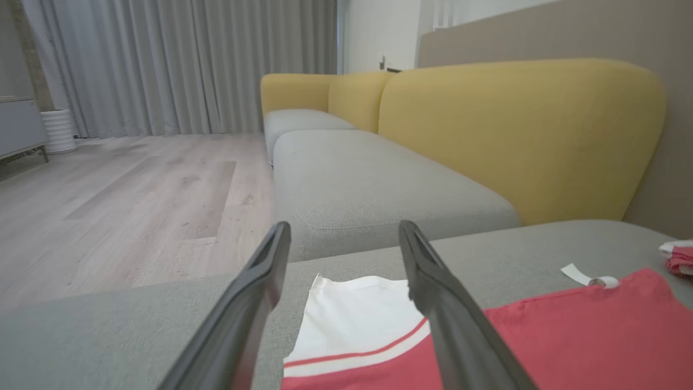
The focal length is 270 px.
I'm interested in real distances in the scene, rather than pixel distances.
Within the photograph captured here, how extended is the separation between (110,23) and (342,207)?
139.03 inches

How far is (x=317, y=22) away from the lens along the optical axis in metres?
3.16

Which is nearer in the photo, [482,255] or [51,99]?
[482,255]

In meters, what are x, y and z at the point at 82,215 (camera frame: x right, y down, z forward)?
(-1.251, 0.093, 1.224)

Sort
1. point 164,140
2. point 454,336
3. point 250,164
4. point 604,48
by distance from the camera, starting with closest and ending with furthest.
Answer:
point 454,336, point 604,48, point 250,164, point 164,140

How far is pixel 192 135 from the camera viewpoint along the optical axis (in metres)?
3.07

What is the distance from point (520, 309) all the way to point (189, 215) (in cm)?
135.6

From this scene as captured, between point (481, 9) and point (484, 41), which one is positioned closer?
point (484, 41)

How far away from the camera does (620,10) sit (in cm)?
71.4

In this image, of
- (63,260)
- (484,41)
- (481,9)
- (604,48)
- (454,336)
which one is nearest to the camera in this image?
(454,336)

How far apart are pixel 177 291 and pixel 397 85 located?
1.34 meters

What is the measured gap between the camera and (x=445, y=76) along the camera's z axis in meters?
1.05

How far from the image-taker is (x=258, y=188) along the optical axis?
5.278 ft

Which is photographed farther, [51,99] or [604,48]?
[51,99]

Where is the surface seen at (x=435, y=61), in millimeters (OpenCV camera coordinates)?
(496, -747, 1553)

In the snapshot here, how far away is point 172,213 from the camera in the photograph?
1.27 meters

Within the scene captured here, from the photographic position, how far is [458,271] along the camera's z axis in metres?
0.33

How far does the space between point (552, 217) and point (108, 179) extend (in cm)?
226.5

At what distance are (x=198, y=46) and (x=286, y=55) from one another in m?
0.93

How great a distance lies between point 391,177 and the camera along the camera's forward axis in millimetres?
712

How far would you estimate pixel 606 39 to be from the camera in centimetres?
75.2

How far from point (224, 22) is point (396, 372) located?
3587 mm

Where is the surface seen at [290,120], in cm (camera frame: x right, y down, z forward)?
(-37.2, -49.8, 183.1)
